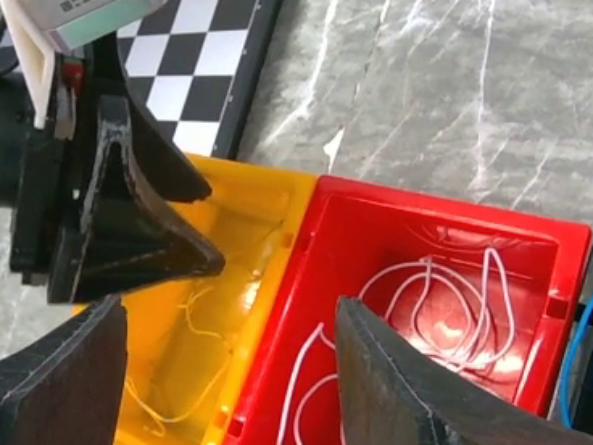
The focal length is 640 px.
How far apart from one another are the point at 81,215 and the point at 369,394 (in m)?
0.169

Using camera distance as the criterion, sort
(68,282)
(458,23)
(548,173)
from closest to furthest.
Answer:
(68,282) < (548,173) < (458,23)

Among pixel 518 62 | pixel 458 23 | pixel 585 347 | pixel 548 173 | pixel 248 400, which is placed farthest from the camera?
pixel 458 23

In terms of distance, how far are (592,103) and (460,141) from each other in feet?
0.225

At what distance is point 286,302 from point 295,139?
0.155m

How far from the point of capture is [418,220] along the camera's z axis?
0.284m

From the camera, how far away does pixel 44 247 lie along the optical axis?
10.09 inches

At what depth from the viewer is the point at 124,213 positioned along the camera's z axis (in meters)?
0.261

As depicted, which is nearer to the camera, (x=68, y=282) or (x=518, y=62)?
(x=68, y=282)

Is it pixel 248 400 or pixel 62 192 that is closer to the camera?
pixel 62 192

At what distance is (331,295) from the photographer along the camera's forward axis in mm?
313

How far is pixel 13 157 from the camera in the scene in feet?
0.767

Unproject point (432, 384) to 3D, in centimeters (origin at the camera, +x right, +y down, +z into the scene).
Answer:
(2.0, 2.4, 9.3)

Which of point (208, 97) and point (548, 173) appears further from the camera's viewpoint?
point (208, 97)

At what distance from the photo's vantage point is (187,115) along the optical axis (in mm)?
439

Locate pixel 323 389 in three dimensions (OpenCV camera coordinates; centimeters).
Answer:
(1.3, 8.4, 31.9)

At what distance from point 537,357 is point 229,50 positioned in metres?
0.296

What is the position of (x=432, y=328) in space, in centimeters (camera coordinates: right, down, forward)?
(7.0, 5.5, 33.2)

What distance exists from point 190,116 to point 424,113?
6.25 inches

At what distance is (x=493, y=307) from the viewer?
32.0cm

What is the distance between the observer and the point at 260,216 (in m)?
0.392

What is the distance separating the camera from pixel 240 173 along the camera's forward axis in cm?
32.9

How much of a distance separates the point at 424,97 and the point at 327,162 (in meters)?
0.069
